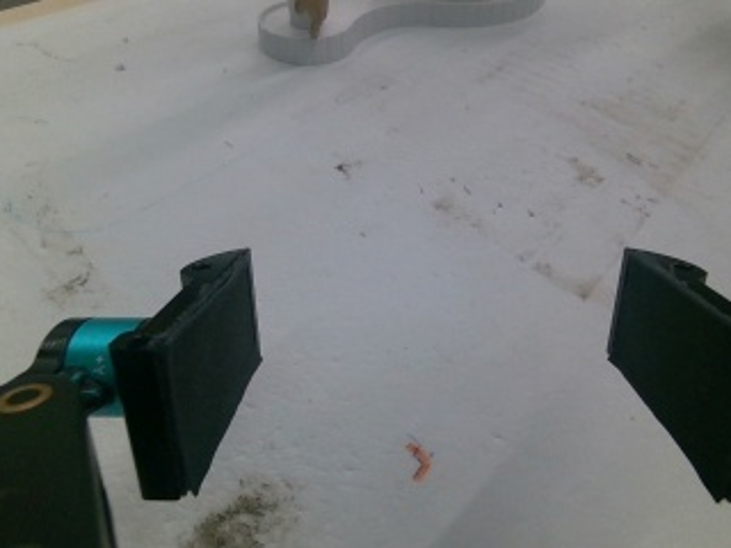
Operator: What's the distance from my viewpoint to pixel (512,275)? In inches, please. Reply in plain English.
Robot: Seen from the camera, pixel (512,275) lies at a depth of 7.6 inches.
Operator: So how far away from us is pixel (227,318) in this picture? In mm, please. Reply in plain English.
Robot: Relative to the camera, pixel (227,318) sits at a depth of 92 millimeters.
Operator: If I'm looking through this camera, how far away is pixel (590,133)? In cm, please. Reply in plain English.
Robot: Pixel (590,133) is at a depth of 25.8 centimeters.
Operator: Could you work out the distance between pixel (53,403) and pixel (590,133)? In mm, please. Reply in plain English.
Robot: The vector from pixel (53,403) to pixel (590,133) has a length of 267 millimeters.
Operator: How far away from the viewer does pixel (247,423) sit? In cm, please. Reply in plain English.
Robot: In camera coordinates, pixel (247,423) has a depth of 15.3 centimeters.
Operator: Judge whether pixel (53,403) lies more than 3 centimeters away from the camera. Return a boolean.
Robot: true
